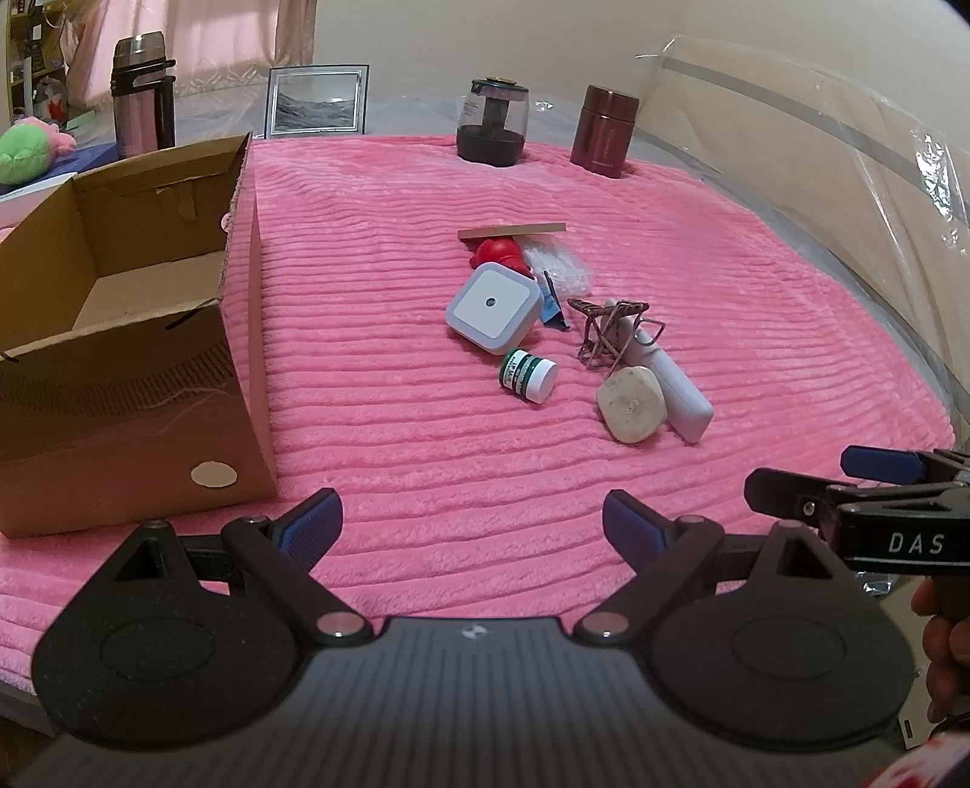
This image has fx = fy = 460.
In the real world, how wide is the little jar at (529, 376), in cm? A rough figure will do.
approx. 4 centimetres
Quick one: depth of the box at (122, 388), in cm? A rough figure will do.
approx. 15 centimetres
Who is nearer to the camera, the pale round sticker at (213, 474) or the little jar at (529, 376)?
the pale round sticker
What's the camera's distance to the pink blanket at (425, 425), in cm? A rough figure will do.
approx. 29 centimetres
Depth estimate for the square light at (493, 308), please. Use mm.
approx. 345 millimetres
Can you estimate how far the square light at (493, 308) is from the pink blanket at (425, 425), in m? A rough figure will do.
approx. 0.11 metres
